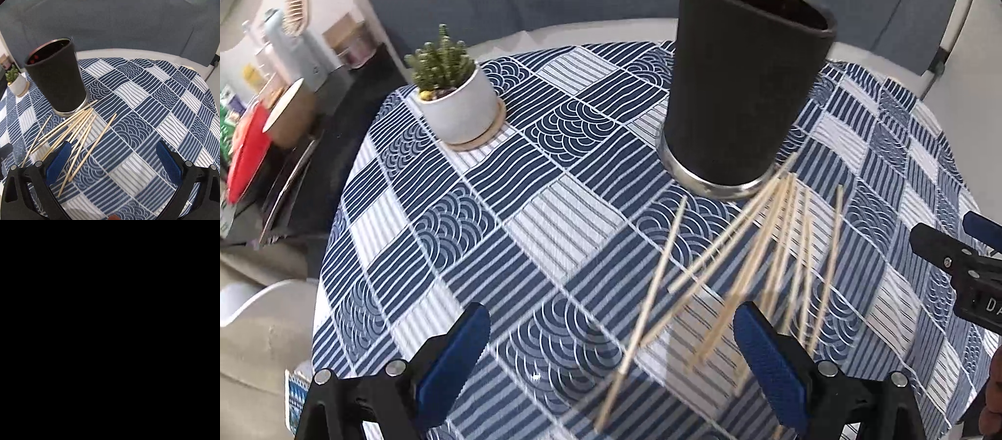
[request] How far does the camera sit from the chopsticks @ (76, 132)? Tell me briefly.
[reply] Estimated at 23.2 cm.
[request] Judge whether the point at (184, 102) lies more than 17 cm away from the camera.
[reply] yes
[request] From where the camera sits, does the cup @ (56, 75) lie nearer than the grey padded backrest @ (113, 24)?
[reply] yes
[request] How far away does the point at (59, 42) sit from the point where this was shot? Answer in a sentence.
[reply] That's 17.5 cm.
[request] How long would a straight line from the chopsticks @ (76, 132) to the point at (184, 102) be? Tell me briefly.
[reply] Best guess: 32.2 cm.
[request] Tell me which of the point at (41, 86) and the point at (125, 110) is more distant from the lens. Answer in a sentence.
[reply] The more distant is the point at (125, 110).
